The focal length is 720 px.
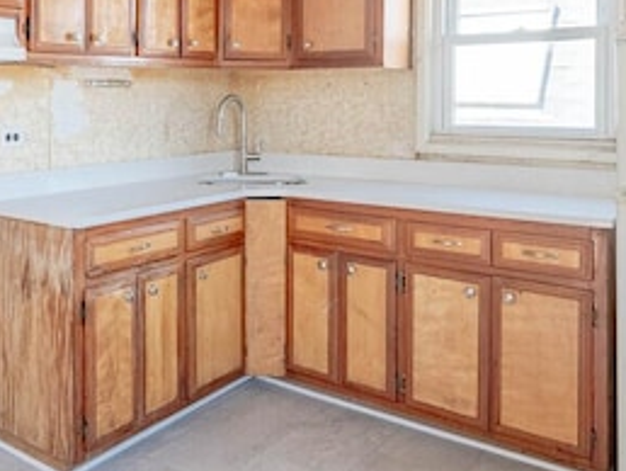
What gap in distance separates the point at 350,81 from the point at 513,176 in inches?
36.6

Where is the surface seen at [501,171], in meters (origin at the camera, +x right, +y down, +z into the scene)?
(0.84, -0.33, 3.72)

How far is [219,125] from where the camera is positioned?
4.21m

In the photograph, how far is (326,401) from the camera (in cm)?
359

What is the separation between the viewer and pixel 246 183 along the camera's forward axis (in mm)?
3744

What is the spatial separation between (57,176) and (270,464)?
150 cm

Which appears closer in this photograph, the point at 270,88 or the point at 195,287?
the point at 195,287

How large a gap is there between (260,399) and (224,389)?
0.17 meters

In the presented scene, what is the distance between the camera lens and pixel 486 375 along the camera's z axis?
3.24 metres

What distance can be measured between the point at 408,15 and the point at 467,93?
1.58ft

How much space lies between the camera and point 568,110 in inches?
142

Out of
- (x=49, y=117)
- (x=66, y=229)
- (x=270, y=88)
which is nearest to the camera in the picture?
(x=66, y=229)

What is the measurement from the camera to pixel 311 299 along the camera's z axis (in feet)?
11.7

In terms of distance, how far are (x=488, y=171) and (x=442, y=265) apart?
0.73 metres

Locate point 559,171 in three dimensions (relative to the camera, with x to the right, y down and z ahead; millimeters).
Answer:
(1057, -322, 3604)

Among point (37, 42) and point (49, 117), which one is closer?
point (37, 42)

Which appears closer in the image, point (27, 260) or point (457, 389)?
point (27, 260)

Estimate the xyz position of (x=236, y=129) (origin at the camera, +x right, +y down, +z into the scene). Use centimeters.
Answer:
(-47, -64, 431)

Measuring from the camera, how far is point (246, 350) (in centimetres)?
364

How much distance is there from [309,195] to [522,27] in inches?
50.5

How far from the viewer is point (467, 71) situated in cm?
378

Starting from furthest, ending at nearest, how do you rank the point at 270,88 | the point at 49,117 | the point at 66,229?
1. the point at 270,88
2. the point at 49,117
3. the point at 66,229

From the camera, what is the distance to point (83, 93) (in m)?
3.25
